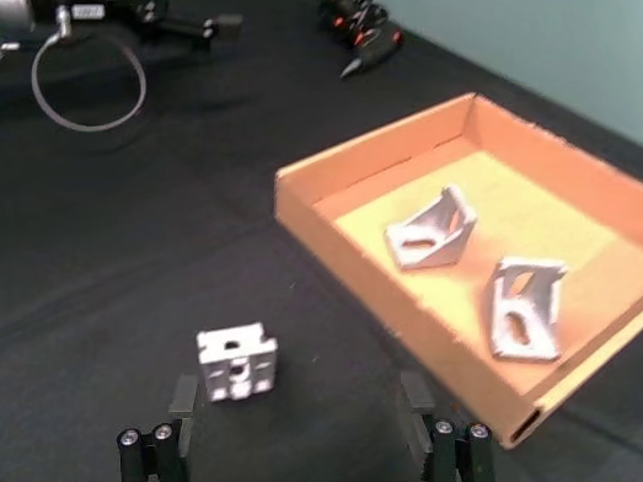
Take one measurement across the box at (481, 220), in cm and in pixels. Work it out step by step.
True size ≈ 20.6 cm
Endpoints: (387, 125), (614, 354)
Size in the image = √((614 - 387)² + (354 - 125)²) = 322 px
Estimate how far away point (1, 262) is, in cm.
31.3
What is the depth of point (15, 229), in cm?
33.4
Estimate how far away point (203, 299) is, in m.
0.295
